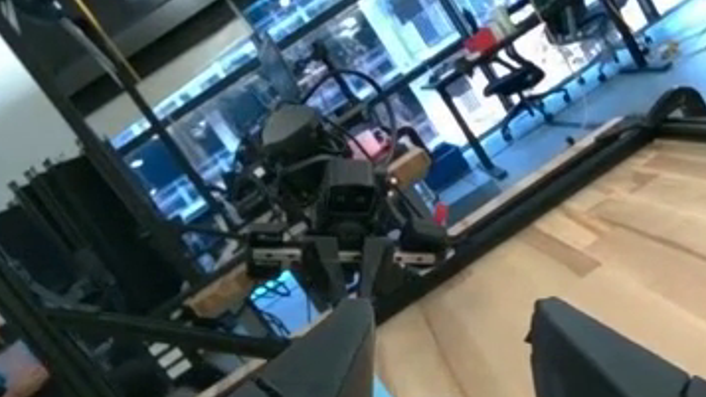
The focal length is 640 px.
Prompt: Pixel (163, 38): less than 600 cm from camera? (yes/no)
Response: Yes.

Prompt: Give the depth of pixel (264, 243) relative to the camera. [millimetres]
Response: Its depth is about 587 mm.

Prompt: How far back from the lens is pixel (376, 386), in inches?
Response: 16.4 in.

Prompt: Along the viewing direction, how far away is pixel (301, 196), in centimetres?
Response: It's 61.2 cm away.

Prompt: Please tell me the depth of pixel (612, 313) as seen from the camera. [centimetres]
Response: Depth: 47.6 cm.

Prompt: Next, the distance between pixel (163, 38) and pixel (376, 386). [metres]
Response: It comes to 4.173 m.

